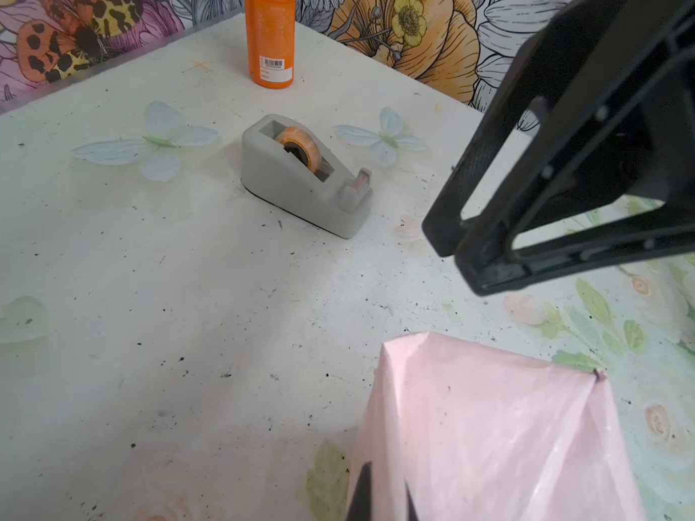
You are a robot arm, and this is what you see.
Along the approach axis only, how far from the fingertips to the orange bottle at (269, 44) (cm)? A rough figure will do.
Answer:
around 39 cm
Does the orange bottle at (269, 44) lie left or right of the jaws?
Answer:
left
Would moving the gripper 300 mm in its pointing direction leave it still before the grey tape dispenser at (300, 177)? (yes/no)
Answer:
no
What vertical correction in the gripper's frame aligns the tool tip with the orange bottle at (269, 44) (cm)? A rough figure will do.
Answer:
15 cm up
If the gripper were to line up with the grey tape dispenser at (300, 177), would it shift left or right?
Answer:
left
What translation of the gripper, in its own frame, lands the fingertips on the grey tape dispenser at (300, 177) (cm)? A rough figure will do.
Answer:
7 cm to the left, 4 cm up, 24 cm forward
